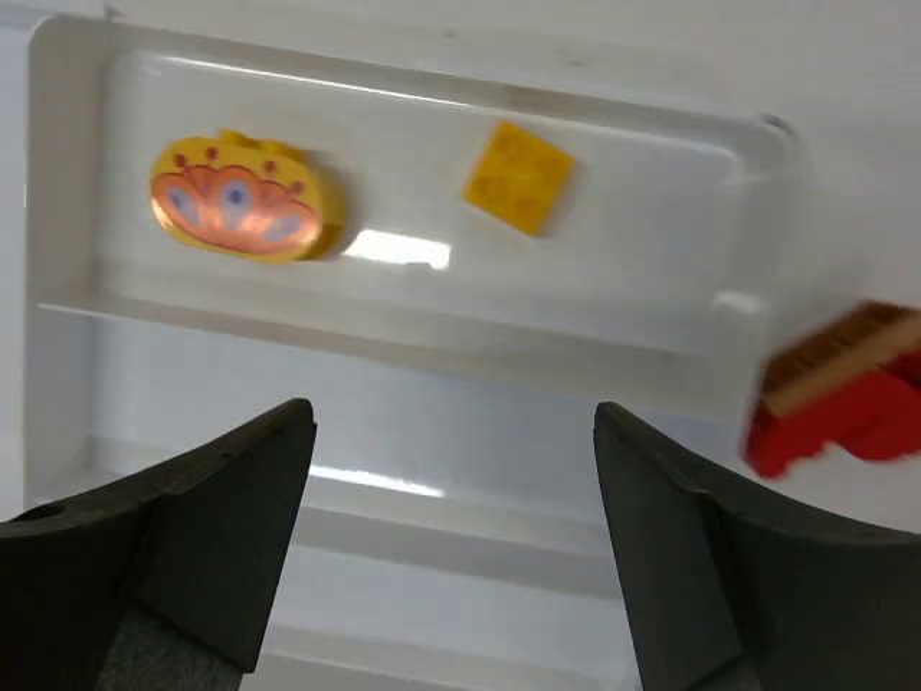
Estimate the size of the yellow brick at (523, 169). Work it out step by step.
Physical span: about 3.1 cm
Edges: (498, 217), (539, 140)
Apparent span = sqrt((539 - 498)^2 + (217 - 140)^2) = 87 px
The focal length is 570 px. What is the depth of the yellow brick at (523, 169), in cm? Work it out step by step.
Depth = focal length * physical span / apparent span = 570 * 3.1 / 87 = 20.3 cm
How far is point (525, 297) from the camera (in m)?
0.23
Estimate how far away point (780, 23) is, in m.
0.21
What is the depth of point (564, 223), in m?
0.22
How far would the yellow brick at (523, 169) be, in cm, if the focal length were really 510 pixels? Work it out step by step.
Depth = focal length * physical span / apparent span = 510 * 3.1 / 87 = 18.2 cm
